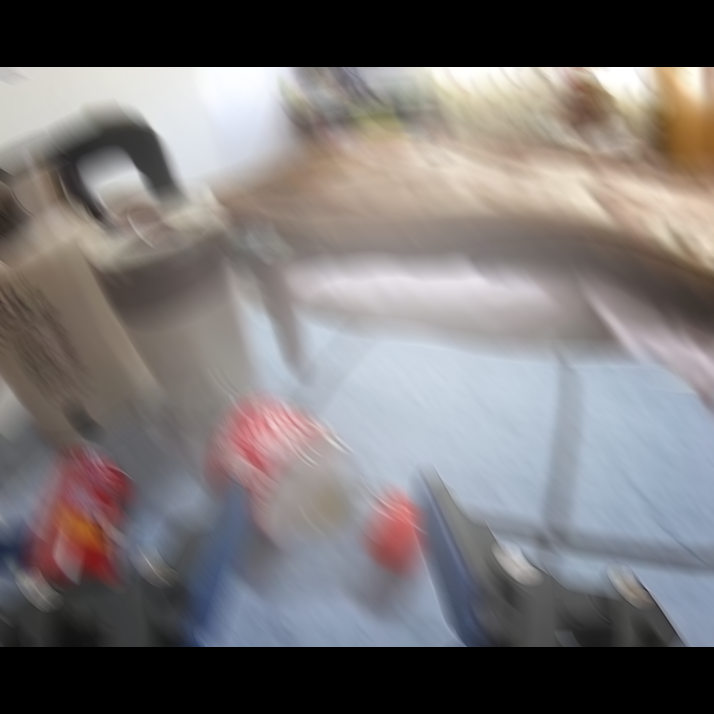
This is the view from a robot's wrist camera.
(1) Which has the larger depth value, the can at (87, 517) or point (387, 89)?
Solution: It's point (387, 89).
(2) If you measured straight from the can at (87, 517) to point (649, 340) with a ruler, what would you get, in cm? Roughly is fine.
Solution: Best guess: 48 centimetres.
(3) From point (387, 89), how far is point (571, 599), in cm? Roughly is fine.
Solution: 264 centimetres
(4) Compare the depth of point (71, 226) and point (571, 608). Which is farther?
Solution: Point (71, 226), by depth.
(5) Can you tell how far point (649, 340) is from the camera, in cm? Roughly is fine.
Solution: About 34 centimetres.
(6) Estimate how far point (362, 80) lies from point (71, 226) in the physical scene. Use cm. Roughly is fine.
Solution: I'd say 240 centimetres.
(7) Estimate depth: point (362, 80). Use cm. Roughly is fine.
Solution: It's 202 centimetres away.
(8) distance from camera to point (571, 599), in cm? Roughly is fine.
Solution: About 7 centimetres from the camera.
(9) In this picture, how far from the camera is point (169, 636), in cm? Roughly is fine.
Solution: The camera is 6 centimetres from point (169, 636).
